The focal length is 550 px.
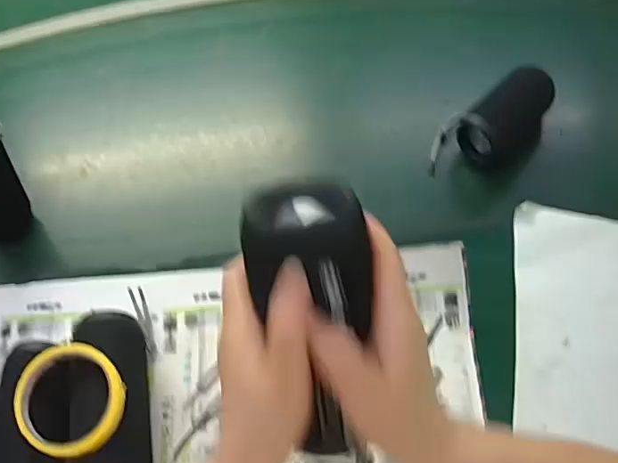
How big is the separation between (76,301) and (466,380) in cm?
38.0

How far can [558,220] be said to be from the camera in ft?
1.809

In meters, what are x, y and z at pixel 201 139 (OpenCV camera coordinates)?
(-0.128, -0.112, 0.646)

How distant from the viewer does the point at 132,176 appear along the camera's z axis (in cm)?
61.3

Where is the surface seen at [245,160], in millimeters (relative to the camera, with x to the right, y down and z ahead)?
(-72, -83, 628)

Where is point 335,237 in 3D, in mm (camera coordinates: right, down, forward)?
(13, 3, 264)

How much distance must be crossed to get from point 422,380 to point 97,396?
27.5 centimetres

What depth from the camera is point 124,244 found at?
1.832ft

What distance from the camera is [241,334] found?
278 mm

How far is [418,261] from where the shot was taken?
495mm

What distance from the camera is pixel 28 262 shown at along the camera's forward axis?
555 mm

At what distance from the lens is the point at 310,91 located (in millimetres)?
675

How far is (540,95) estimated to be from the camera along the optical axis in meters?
0.616

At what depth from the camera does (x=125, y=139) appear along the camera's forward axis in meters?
0.658
